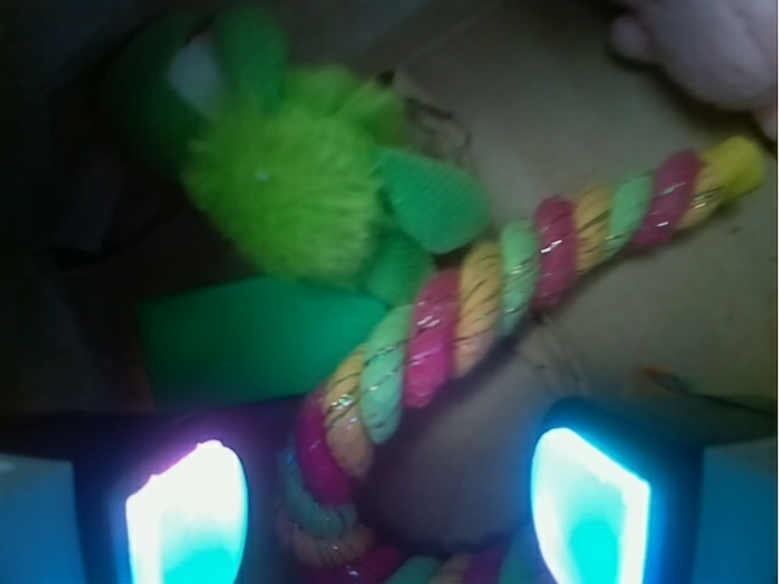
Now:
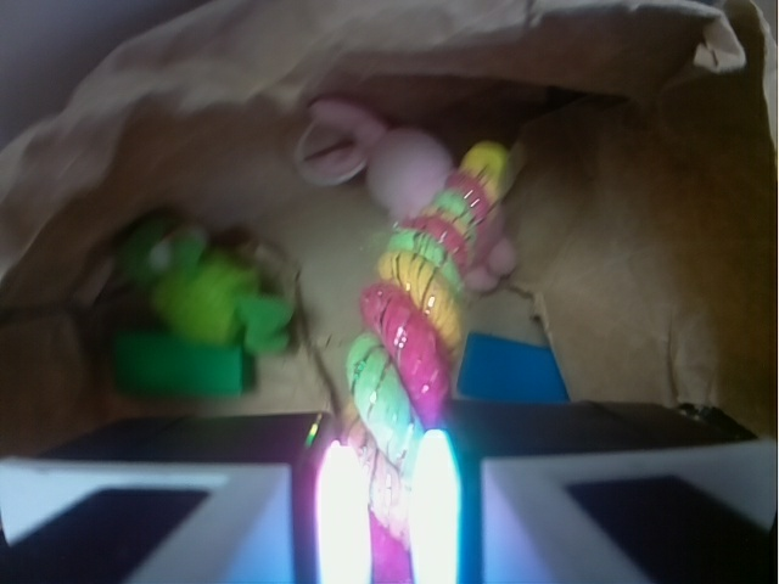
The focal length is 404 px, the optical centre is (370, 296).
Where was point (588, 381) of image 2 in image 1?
out of view
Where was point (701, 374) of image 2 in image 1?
out of view
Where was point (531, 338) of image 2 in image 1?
out of view
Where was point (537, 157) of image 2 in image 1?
out of view
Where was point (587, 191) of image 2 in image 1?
out of view
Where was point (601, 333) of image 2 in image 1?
out of view
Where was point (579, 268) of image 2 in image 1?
out of view
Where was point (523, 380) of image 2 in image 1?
out of view
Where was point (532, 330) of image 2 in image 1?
out of view
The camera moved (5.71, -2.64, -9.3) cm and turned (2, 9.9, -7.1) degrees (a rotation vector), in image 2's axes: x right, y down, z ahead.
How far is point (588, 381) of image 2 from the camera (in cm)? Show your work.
In image 1: out of view, so can't triangulate
Depth by eye ≈ 17.0 cm
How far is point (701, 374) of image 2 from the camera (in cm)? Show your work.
In image 1: out of view, so can't triangulate
Depth by eye ≈ 15.9 cm
